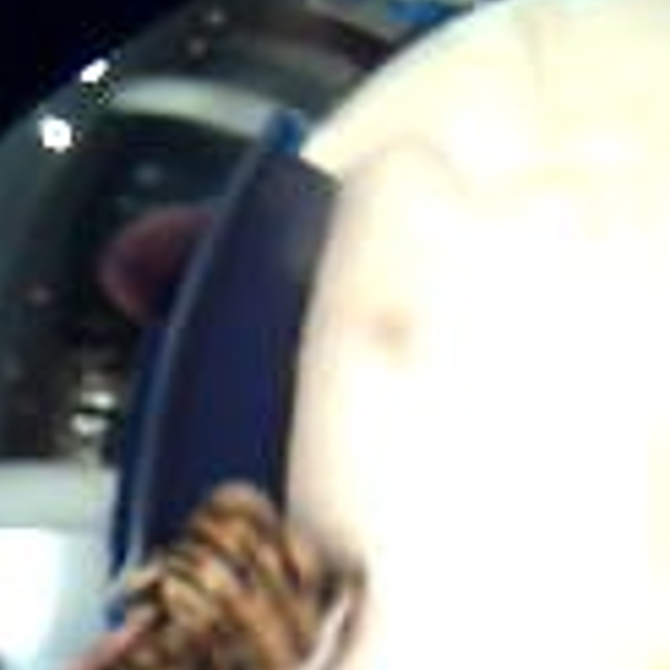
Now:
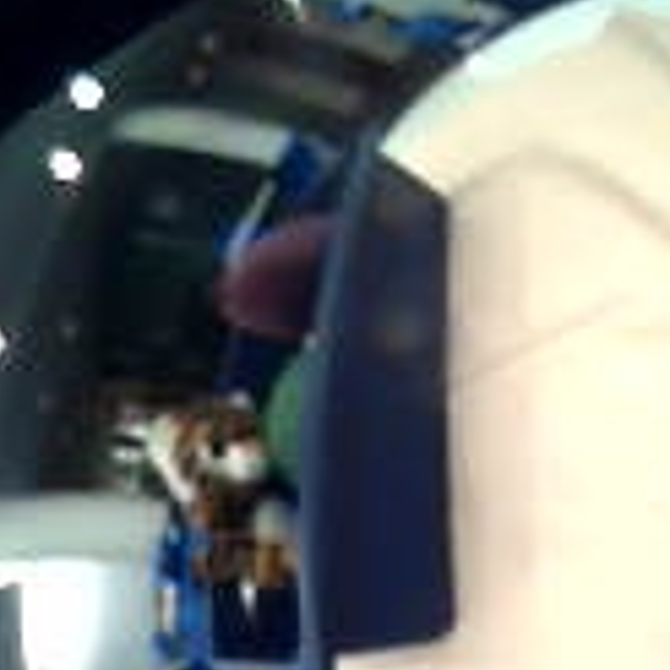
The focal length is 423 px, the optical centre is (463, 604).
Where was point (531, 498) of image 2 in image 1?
[331, 415]
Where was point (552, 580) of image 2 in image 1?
[337, 483]
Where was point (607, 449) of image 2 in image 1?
[382, 363]
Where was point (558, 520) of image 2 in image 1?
[345, 430]
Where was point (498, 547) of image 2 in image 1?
[308, 462]
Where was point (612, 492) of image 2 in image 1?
[380, 399]
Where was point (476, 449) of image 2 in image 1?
[304, 381]
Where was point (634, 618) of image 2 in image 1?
[386, 506]
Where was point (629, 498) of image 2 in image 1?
[390, 401]
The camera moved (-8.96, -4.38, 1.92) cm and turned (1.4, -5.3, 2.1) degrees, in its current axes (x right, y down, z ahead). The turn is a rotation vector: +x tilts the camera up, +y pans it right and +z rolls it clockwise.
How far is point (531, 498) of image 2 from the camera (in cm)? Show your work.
In image 1: (331, 415)
Lens distortion: too large to triangulate
Estimated depth ≈ 20.4 cm
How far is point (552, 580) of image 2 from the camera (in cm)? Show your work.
In image 1: (337, 483)
Lens distortion: small
Corrected for the turn = (337, 483) rotated by (-1.4, 5.3, -2.1) degrees = (375, 501)
Disparity in x = 375 - 552 = -177 px
Pixels from centre = 375 - 463 = -88 px
Depth = (focal length × move right - pixels from centre × move ahead) / disparity = (423 × (-8.96) - (-88) × 1.92) / (-177) = (-3790.08 - (-168.96)) / (-177) = -3621.12 / (-177) = 20.5 cm
